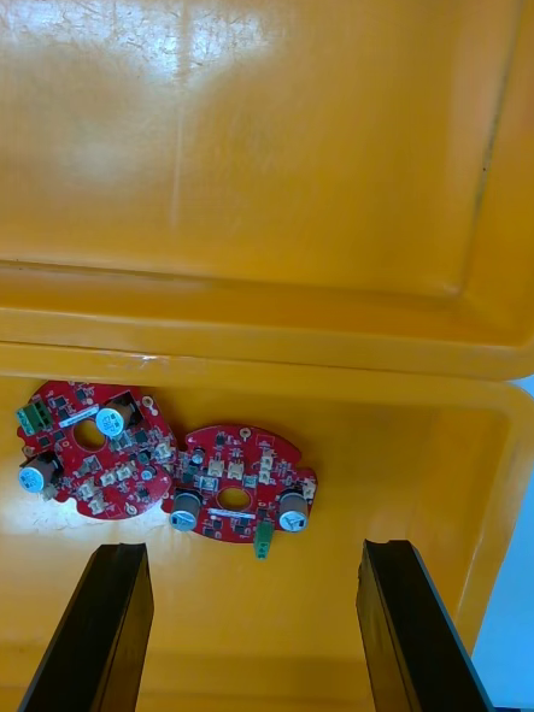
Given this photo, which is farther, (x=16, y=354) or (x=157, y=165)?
(x=157, y=165)

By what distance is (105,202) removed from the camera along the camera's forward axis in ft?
0.758

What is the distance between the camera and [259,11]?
0.205 metres

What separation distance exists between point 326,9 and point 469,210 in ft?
0.386

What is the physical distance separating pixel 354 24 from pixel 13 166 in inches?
6.91

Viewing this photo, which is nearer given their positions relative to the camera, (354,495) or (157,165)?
(157,165)

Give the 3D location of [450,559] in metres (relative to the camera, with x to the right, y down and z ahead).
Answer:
(0.099, 0.110, 0.261)

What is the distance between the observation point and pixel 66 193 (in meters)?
0.229

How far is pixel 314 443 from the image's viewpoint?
0.281m

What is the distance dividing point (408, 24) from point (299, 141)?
7.0cm

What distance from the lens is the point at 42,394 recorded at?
0.826ft

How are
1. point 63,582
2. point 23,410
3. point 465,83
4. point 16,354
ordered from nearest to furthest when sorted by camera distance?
point 16,354 → point 465,83 → point 23,410 → point 63,582

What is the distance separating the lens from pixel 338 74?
21.5 centimetres

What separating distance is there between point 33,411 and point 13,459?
4.8 cm

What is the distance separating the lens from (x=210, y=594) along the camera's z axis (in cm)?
32.0

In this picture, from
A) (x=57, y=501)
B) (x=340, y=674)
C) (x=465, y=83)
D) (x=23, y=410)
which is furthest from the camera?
(x=340, y=674)

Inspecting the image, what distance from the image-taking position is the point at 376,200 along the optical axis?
0.236 metres

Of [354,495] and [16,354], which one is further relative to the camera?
[354,495]

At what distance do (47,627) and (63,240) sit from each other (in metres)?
0.262

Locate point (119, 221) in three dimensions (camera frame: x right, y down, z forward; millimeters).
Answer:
(-74, -68, 234)

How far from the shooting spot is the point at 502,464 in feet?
0.718

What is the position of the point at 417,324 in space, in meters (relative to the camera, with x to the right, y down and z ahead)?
(0.067, -0.014, 0.211)

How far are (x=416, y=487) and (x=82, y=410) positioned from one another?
20.2 cm
